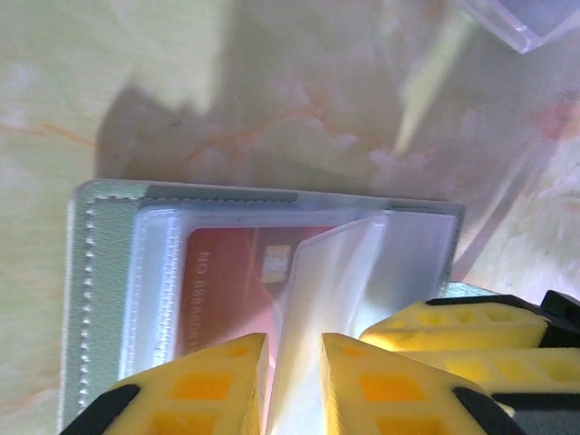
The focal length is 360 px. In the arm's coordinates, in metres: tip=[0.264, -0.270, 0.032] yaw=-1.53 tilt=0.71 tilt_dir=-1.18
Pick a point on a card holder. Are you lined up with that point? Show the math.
Card holder: pixel (101, 273)
Going straight down, the gripper lands at: (271, 311)
Error right in the picture ≈ -0.041 m
Error up in the picture ≈ 0.024 m
Picture right, in the arm's axes = (cos(yaw), sin(yaw)) = (cos(-1.53), sin(-1.53)) = (0.041, -0.999)
Picture up, in the arm's axes = (-sin(yaw), cos(yaw)) = (0.999, 0.041)
Move = error right × picture right + error up × picture up = -0.041 × (0.041, -0.999) + 0.024 × (0.999, 0.041) = (0.022, 0.042) m
New position = tip + move = (0.264, -0.270) + (0.022, 0.042) = (0.286, -0.228) m
Distance to move = √(0.022² + 0.042²) = 0.047 m
Lined up (within 0.02 m)? 0.047 ≥ 0.02, so no
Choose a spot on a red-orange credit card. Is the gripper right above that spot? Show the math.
Red-orange credit card: pixel (222, 282)
Going straight down, the gripper lands at: (271, 311)
Error right in the picture ≈ -0.015 m
Error up in the picture ≈ 0.016 m
Picture right, in the arm's axes = (cos(yaw), sin(yaw)) = (cos(-1.53), sin(-1.53)) = (0.041, -0.999)
Picture up, in the arm's axes = (-sin(yaw), cos(yaw)) = (0.999, 0.041)
Move = error right × picture right + error up × picture up = -0.015 × (0.041, -0.999) + 0.016 × (0.999, 0.041) = (0.015, 0.016) m
New position = tip + move = (0.264, -0.270) + (0.015, 0.016) = (0.279, -0.254) m
Distance to move = √(0.015² + 0.016²) = 0.022 m
Lined up (within 0.02 m)? 0.022 ≥ 0.02, so no
